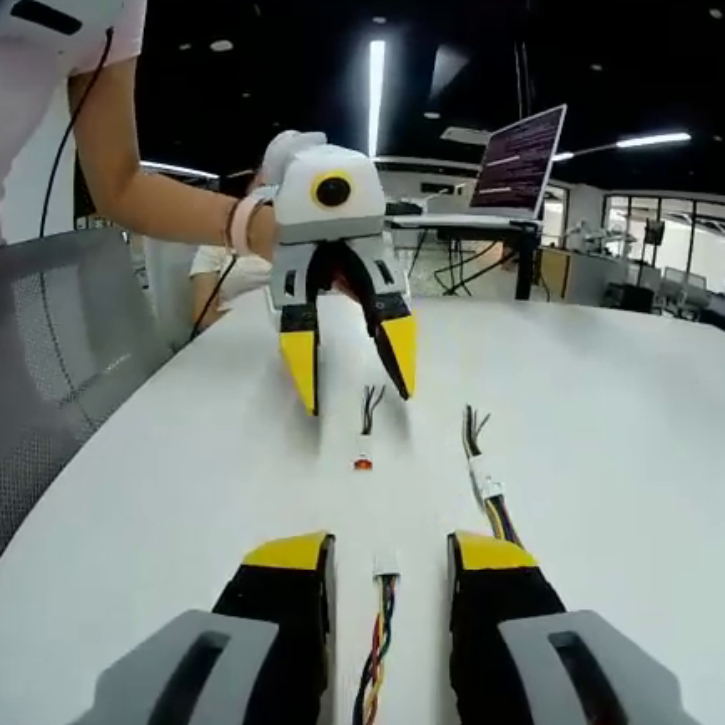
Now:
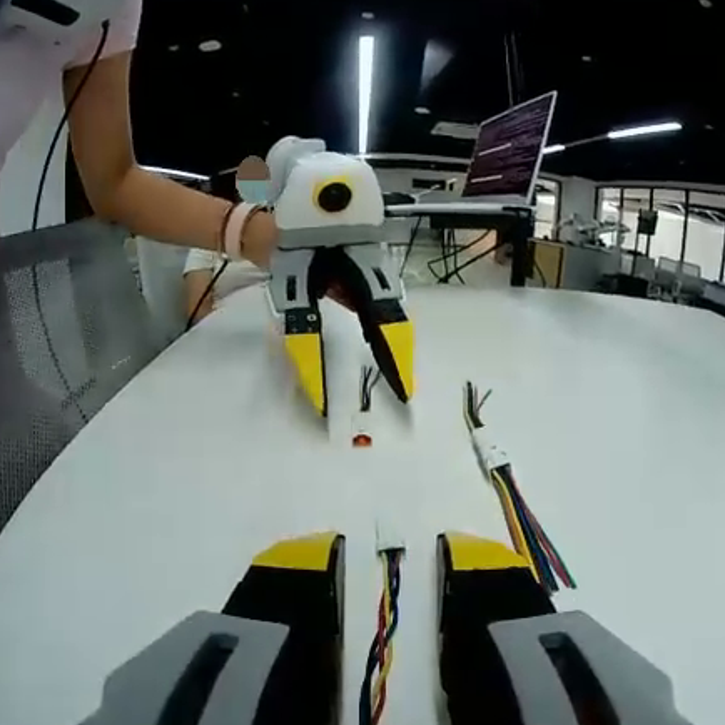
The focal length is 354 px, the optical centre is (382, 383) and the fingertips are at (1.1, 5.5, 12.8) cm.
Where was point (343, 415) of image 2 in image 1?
[343, 435]
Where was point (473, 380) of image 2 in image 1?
[473, 403]
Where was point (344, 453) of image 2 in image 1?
[344, 475]
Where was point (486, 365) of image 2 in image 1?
[488, 381]
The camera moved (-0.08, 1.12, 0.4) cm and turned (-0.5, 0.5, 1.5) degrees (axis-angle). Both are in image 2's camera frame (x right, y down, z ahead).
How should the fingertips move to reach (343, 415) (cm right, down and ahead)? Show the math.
Same point in image 1: (343, 435)
Lens distortion: small
With the camera's turn undone = (343, 435) rotated by (0.5, -0.5, -1.5) degrees = (341, 433)
Disparity in y = 433 - 415 = 18 px
Pixels from centre = 433 - 383 = 50 px
Depth = (focal length * move down - pixels from centre * move ahead) / disparity = (354 * 1.12 - 50 * 0.4) / 18 = (396.48 - 20) / 18 = 376.48 / 18 = 20.9 cm
Right of the camera = (x - centre x) * depth / focal length = (343 - 382) * 20.9 / 354 = -2.3 cm
Down from the camera = (y - centre y) * depth / focal length = (415 - 383) * 20.9 / 354 = 1.9 cm
Offset = (right, down, depth) - fingertips = (-2.3, 1.9, 20.9) - (1.1, 5.5, 12.8) = (-3.4, -3.6, 8.1) cm
Is that point where the fingertips would close? no
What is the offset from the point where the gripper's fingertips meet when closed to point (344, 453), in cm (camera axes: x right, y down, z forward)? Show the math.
Same point in image 1: (344, 475)
Lens distortion: small
With the camera's turn undone = (344, 475) rotated by (0.5, -0.5, -1.5) degrees = (343, 473)
Disparity in y = 473 - 453 = 20 px
Pixels from centre = 473 - 383 = 90 px
Depth = (focal length * move down - pixels from centre * move ahead) / disparity = (354 * 1.12 - 90 * 0.4) / 20 = (396.48 - 36) / 20 = 360.48 / 20 = 18.0 cm
Right of the camera = (x - centre x) * depth / focal length = (344 - 382) * 18.0 / 354 = -1.9 cm
Down from the camera = (y - centre y) * depth / focal length = (453 - 383) * 18.0 / 354 = 3.6 cm
Offset = (right, down, depth) - fingertips = (-1.9, 3.6, 18.0) - (1.1, 5.5, 12.8) = (-3.0, -1.9, 5.2) cm
Is that point where the fingertips would close? no
